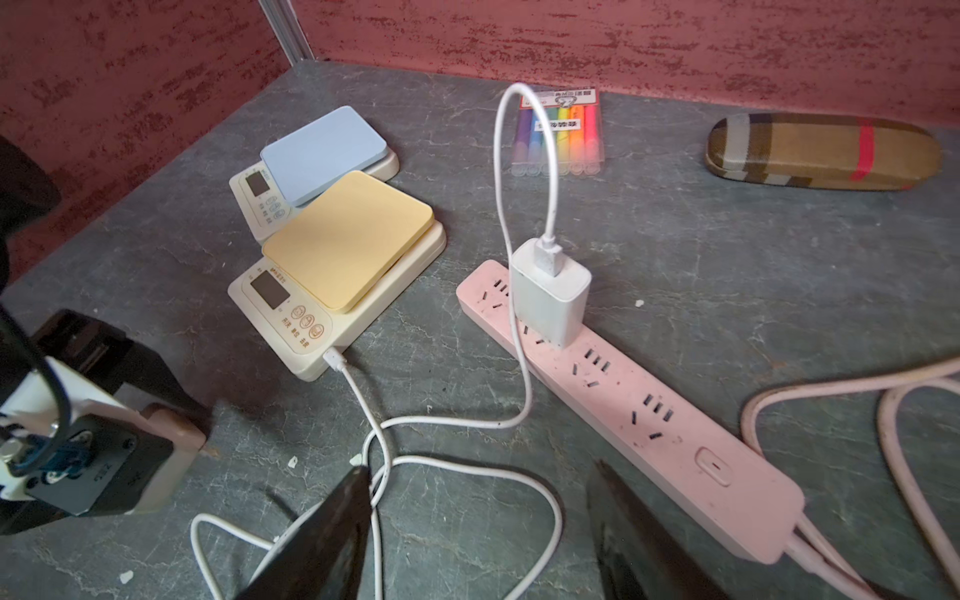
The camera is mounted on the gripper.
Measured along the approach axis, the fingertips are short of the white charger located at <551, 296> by 10.5 cm.
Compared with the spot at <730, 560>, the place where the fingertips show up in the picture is higher.
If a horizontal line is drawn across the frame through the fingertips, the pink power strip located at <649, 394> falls above it.
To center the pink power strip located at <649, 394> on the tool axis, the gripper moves 10.6 cm to the right and 5.6 cm down.
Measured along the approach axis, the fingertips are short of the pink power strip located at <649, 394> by 9.7 cm.
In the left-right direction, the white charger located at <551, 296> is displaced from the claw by 4.1 cm to the right.
